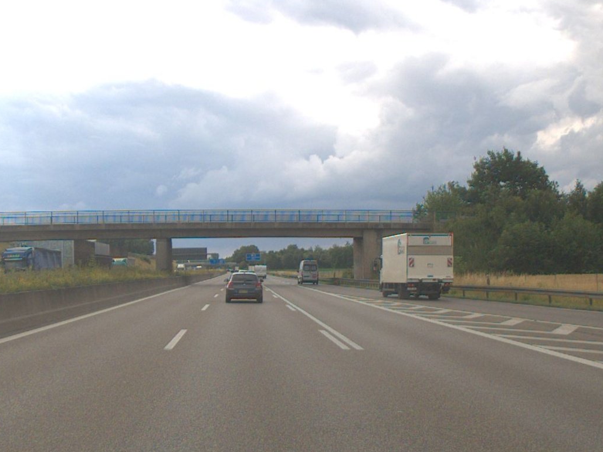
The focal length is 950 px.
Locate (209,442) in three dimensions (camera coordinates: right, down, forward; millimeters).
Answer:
(-835, 1860, 8459)

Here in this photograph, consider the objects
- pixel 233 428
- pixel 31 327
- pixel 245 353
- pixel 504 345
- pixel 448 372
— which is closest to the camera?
pixel 233 428

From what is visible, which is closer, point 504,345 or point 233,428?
point 233,428

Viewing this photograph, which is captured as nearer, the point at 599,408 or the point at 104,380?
the point at 599,408

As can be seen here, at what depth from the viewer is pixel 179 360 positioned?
52.5ft

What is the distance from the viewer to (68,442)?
844cm

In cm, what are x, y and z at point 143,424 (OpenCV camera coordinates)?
(-158, 190, 938)

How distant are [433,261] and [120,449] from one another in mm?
43094

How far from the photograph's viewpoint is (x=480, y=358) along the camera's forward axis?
16760 millimetres

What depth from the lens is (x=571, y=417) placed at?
32.9 ft

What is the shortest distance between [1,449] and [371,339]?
45.5ft

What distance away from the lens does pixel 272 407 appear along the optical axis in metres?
10.5

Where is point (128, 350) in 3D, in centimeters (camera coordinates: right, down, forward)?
(-336, 231, 1816)

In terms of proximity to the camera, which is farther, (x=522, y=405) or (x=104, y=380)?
(x=104, y=380)

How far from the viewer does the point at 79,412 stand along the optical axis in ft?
33.4

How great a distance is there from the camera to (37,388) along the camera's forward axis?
12195 millimetres

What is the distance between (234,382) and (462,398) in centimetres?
321

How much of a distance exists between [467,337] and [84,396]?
41.0ft

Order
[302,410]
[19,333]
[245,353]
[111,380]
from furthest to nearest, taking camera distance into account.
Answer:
[19,333] > [245,353] > [111,380] > [302,410]

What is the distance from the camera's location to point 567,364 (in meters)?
15.8

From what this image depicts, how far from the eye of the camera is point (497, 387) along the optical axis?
1253 cm

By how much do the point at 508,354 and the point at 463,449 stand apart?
31.9 ft

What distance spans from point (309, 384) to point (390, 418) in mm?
3055
